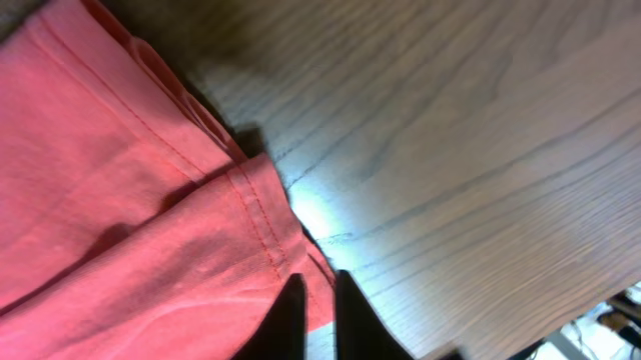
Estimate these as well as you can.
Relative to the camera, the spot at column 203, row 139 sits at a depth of 5.3 inches.
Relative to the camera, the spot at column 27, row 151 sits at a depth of 4.8 inches.
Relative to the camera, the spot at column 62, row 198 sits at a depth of 5.3 inches.
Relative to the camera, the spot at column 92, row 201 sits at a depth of 5.4 inches.
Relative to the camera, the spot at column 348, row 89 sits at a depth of 5.7 inches.
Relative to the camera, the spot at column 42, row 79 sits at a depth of 4.5 inches.
